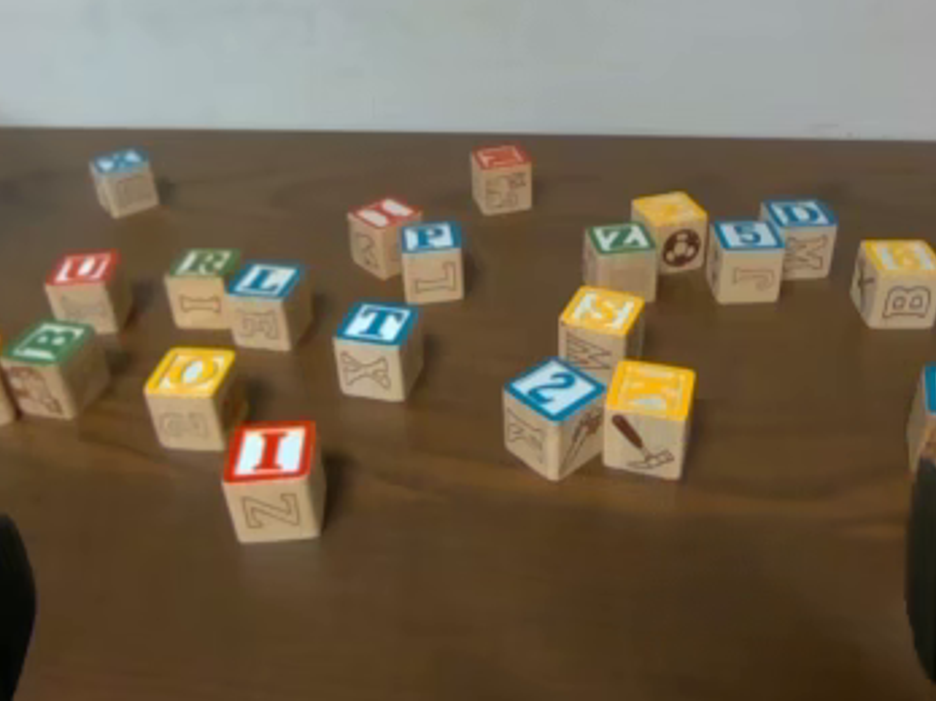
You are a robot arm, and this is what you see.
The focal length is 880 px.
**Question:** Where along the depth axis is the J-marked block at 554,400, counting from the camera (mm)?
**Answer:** Maybe 323 mm.

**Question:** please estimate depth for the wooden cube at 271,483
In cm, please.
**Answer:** About 29.7 cm from the camera.

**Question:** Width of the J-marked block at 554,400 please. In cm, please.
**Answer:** My estimate is 3.6 cm.

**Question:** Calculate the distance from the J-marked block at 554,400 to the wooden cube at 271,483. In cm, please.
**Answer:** I'd say 10.5 cm.

